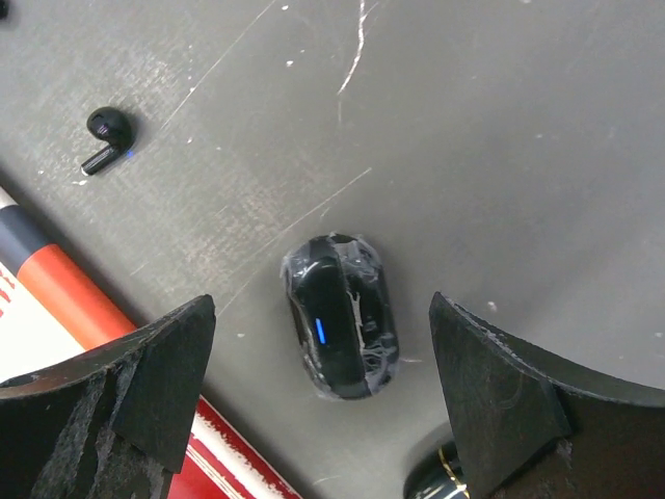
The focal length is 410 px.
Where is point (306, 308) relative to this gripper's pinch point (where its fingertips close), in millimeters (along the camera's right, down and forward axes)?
(-6, 0, 3)

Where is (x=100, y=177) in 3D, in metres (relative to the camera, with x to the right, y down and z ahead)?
(-0.102, -0.033, 0.178)

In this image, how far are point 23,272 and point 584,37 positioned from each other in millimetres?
245

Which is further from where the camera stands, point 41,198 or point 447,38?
point 41,198

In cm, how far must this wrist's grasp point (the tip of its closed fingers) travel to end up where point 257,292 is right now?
4.2

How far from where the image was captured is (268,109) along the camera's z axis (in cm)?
16.7

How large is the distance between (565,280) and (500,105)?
0.076 m

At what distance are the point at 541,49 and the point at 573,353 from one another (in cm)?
12.3

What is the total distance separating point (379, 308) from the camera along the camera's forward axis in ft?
0.502

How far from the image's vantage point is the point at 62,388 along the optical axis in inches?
2.71

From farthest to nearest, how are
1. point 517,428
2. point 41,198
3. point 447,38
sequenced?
point 41,198 → point 447,38 → point 517,428

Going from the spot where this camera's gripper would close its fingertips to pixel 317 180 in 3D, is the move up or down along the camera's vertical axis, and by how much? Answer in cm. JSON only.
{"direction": "up", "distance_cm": 5.0}

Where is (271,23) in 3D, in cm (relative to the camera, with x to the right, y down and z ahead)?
(-2.4, -9.2, 16.2)

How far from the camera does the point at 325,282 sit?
0.490ft

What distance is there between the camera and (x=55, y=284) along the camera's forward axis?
6.73 inches

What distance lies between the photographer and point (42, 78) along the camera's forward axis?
6.84 inches

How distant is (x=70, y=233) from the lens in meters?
0.183

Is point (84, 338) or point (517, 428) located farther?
point (84, 338)

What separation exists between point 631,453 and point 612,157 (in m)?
0.140

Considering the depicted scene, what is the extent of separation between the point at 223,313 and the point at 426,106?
4.82 inches

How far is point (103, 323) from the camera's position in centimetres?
17.3

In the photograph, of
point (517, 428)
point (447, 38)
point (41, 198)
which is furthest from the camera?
point (41, 198)

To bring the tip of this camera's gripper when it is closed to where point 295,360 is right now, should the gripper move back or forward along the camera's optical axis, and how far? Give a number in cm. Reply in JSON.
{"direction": "forward", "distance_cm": 3.2}

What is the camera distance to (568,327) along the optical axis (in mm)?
168

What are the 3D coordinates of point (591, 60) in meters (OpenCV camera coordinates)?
(0.099, -0.073, 0.154)

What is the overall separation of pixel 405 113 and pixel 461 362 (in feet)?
0.324
